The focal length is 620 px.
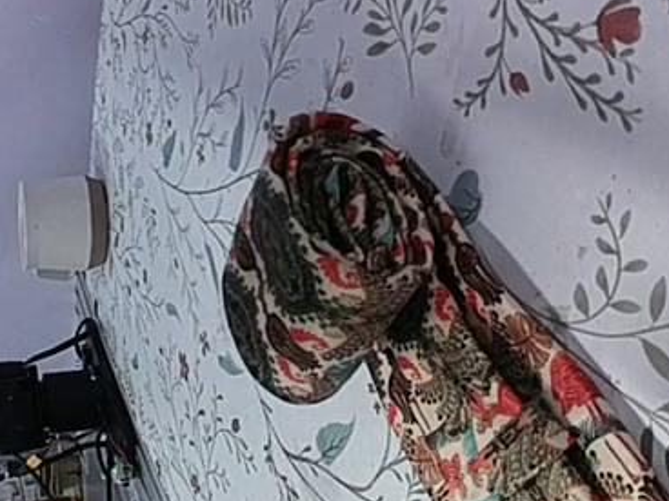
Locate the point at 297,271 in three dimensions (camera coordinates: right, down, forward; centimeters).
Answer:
(-0.9, 0.5, 14.5)

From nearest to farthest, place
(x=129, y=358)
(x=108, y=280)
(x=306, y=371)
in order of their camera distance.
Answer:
(x=306, y=371)
(x=129, y=358)
(x=108, y=280)

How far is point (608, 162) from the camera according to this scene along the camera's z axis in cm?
12.1

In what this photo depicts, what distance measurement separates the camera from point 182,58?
34.7 centimetres

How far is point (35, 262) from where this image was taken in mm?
538

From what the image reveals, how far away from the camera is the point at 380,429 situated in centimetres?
19.6

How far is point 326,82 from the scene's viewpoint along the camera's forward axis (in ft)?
0.698

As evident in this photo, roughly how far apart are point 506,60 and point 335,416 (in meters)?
0.137

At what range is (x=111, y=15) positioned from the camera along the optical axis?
51.9 centimetres

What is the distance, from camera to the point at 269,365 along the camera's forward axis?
0.166m

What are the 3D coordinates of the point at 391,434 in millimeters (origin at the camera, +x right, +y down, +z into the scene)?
(19, 58, 191)

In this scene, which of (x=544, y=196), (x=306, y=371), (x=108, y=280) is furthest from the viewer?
(x=108, y=280)

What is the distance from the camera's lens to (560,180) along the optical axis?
13.2 centimetres

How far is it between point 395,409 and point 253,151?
0.450 ft

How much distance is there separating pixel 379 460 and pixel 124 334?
0.372 meters

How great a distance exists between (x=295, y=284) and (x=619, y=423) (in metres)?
0.080

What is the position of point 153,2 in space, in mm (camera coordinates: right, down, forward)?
(-124, -174, 397)

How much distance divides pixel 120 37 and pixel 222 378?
1.080 feet

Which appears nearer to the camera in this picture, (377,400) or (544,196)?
(544,196)

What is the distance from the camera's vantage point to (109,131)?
20.99 inches

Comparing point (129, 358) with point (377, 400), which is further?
point (129, 358)

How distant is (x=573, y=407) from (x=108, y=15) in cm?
55.6
